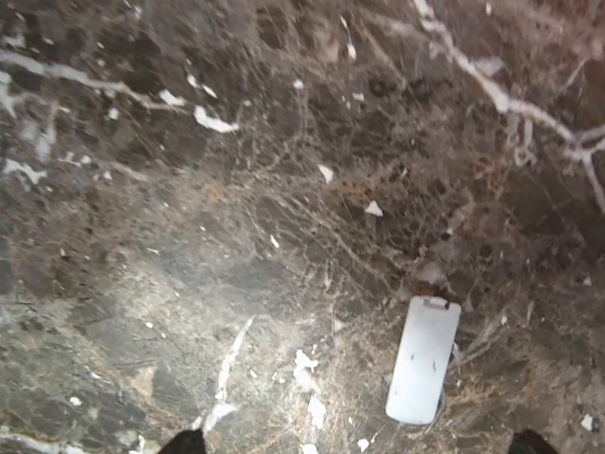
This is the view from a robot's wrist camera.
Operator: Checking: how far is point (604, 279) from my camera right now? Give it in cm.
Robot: Depth: 17.4 centimeters.
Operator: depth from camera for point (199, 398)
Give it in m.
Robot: Close to 0.203 meters.
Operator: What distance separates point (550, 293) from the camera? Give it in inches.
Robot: Around 7.0 inches.
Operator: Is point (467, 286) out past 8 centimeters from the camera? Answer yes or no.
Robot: Yes
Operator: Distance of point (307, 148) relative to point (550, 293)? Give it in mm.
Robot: Roughly 138 millimeters.
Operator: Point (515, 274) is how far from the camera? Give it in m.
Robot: Roughly 0.179 meters.
